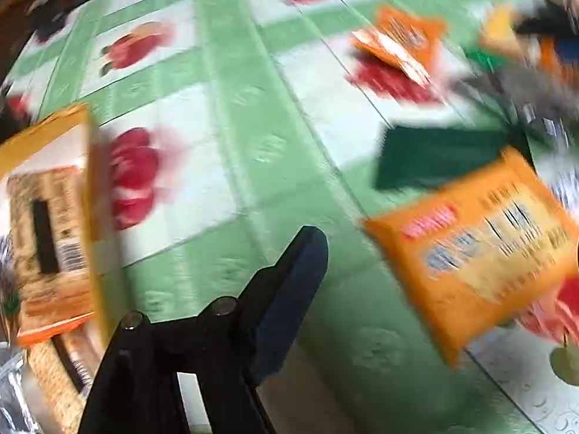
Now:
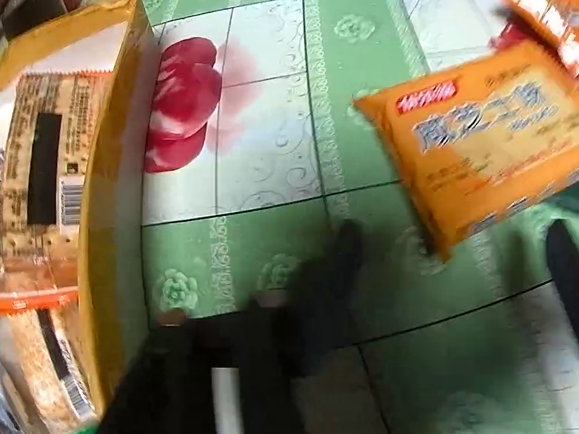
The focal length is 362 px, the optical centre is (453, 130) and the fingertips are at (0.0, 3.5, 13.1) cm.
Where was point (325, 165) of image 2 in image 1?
[242, 196]
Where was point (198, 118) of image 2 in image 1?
[148, 184]
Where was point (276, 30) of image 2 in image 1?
[191, 110]
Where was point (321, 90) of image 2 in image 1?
[231, 146]
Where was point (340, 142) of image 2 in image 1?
[251, 179]
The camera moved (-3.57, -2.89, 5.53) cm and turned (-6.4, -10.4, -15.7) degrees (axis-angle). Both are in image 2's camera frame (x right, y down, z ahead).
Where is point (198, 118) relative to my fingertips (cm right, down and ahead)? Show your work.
Same point in image 1: (148, 184)
Lens distortion: too large to triangulate
Depth by eye: about 14.1 cm
Right of the camera: about -12.1 cm
Down from the camera: about -0.6 cm
From the fingertips = (right, down, depth) - fingertips = (-12.1, -0.6, 14.1) - (0.0, 3.5, 13.1) = (-12.1, -4.1, 1.0) cm
Would closing now pinch that exact spot? no
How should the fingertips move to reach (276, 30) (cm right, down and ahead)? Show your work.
Same point in image 1: (191, 110)
Lens distortion: too large to triangulate
Depth by eye: about 18.2 cm
Right of the camera: about -10.0 cm
Down from the camera: about -5.7 cm
From the fingertips = (right, down, depth) - fingertips = (-10.0, -5.7, 18.2) - (0.0, 3.5, 13.1) = (-10.0, -9.2, 5.1) cm
Would closing now pinch that exact spot? no
